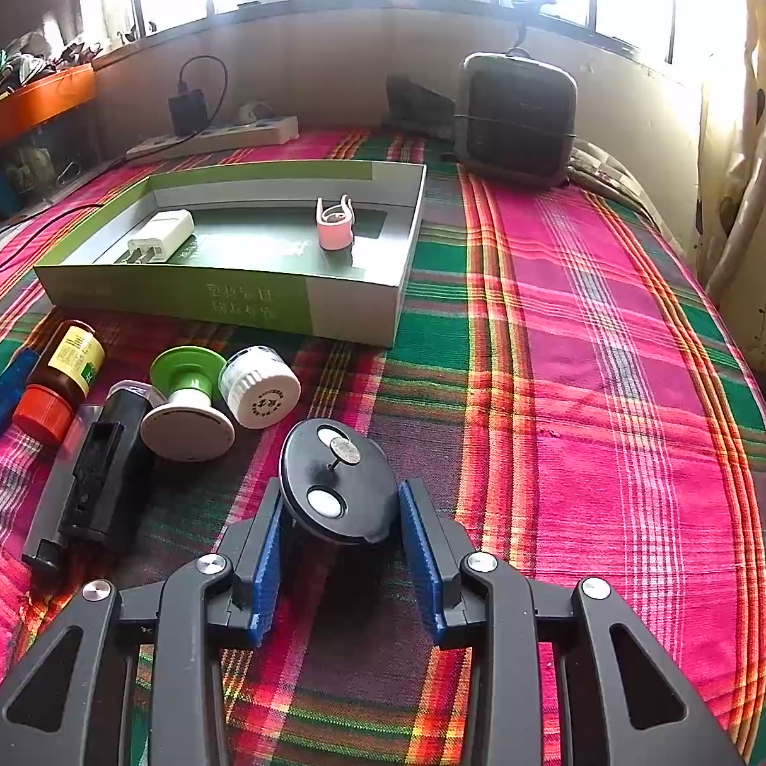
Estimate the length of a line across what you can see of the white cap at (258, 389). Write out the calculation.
True size ≈ 3.0 cm
Endpoints: (232, 357), (282, 418)
Size in pixels = sqrt((282 - 232)^2 + (418 - 357)^2) = 79 px
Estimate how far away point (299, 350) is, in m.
0.18
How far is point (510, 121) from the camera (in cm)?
27.0
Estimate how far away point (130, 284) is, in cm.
18.2
